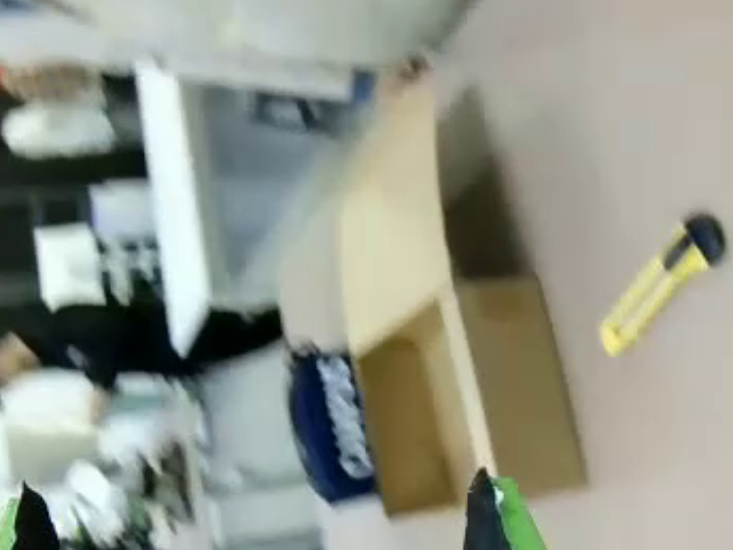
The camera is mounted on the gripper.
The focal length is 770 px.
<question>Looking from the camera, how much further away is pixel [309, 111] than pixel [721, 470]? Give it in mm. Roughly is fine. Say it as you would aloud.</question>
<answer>two thousand six hundred eleven millimetres</answer>
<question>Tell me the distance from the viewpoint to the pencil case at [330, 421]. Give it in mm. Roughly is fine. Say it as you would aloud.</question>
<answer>nine hundred ninety-three millimetres</answer>
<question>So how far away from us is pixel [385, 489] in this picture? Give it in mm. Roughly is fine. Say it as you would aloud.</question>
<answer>seven hundred ninety-four millimetres</answer>
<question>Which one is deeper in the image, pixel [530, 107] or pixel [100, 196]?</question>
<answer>pixel [100, 196]</answer>
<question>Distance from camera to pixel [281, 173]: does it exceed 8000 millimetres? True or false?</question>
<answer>false</answer>
